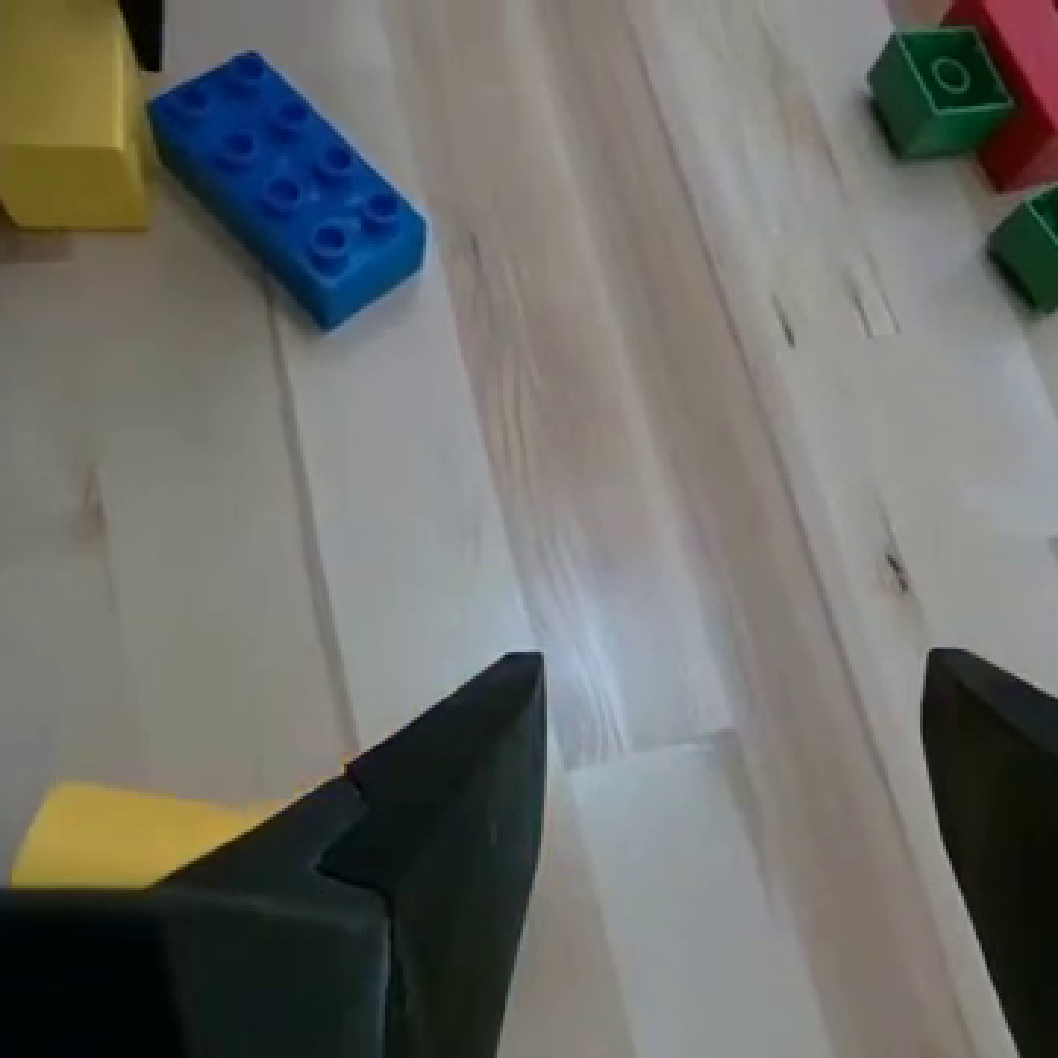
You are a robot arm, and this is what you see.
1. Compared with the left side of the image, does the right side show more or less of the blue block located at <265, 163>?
Less.
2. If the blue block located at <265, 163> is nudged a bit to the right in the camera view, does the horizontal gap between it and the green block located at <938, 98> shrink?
Yes.
